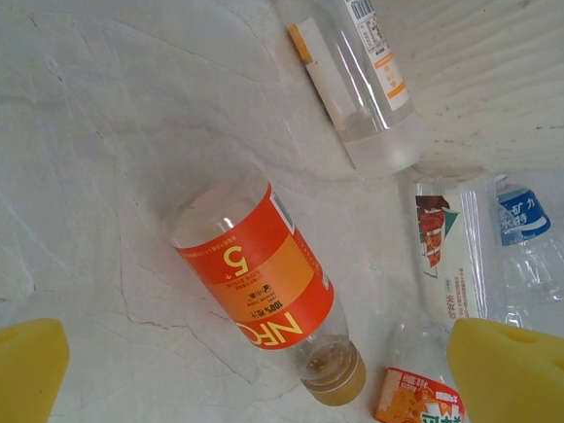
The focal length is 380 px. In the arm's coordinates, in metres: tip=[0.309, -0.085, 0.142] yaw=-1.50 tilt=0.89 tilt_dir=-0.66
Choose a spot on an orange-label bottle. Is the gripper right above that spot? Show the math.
Orange-label bottle: pixel (258, 281)
Where the gripper would land: (97, 298)
Offset right in the picture: about 0.056 m
Offset up in the picture: about 0.009 m
Picture right, in the arm's axes = (cos(yaw), sin(yaw)) = (cos(-1.50), sin(-1.50)) = (0.071, -0.997)
Picture up, in the arm's axes = (-sin(yaw), cos(yaw)) = (0.997, 0.071)
Move = offset right * picture right + offset up * picture up = 0.056 * (0.071, -0.997) + 0.009 * (0.997, 0.071) = (0.013, -0.055) m
Goal = tip + move = (0.309, -0.085) + (0.013, -0.055) = (0.322, -0.140) m
Length of the move = sqrt(0.013^2 + (-0.055)^2) = 0.057 m
Lined up (within 0.02 m)? 0.057 >= 0.02, so no
